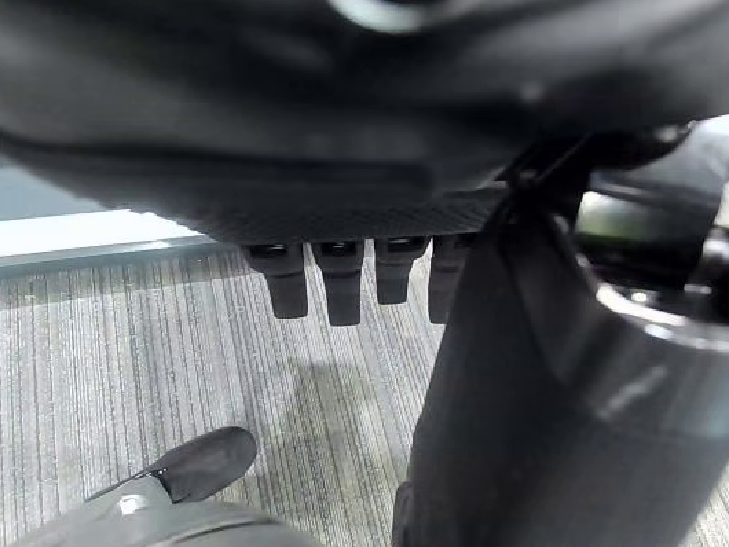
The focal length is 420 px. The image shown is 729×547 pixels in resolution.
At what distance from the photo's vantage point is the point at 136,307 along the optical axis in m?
0.51

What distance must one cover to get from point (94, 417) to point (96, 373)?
0.05 meters

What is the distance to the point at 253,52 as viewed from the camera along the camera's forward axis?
0.05m

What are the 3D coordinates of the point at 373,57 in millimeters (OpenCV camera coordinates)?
(1, -25, 48)

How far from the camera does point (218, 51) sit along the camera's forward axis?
0.156 ft

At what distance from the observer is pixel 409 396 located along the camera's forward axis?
543mm

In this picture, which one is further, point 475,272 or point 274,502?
point 274,502

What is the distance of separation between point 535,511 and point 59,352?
0.55m

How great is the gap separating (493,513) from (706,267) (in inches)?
2.08

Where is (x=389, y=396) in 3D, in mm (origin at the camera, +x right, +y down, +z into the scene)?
(33, 159, 538)

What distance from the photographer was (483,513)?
7.6 centimetres

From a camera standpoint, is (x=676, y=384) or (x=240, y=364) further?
(x=240, y=364)

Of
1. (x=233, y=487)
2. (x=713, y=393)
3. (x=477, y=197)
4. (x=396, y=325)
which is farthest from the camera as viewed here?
(x=396, y=325)

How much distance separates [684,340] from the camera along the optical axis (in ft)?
0.16

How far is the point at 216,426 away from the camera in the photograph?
0.48 metres

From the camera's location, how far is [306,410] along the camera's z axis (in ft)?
1.68

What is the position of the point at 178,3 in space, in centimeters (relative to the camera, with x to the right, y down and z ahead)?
(-1.9, -2.8, 4.4)

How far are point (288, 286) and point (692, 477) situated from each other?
0.13 meters

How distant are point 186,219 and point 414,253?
8.3 centimetres

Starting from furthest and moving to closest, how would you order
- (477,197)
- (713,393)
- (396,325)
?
1. (396,325)
2. (477,197)
3. (713,393)

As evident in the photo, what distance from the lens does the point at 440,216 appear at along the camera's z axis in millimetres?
77

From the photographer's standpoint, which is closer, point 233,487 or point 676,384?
point 676,384

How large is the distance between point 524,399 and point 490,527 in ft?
0.10
